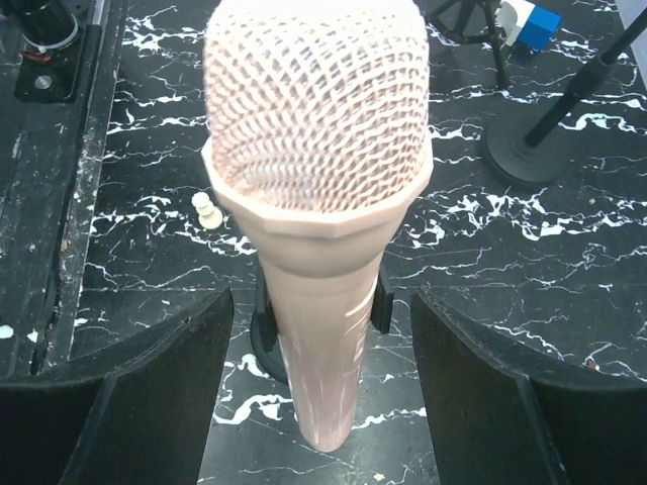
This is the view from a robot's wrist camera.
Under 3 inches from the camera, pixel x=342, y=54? yes
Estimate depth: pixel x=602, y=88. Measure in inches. It's roughly 20.8 inches from the lens.
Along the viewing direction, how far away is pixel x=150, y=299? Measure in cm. About 41.0 centimeters from the camera.
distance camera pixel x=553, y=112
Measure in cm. Estimated at 41.8 centimeters.
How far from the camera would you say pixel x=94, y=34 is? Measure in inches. Roughly 20.6 inches from the viewpoint.
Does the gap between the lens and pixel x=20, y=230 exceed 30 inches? no
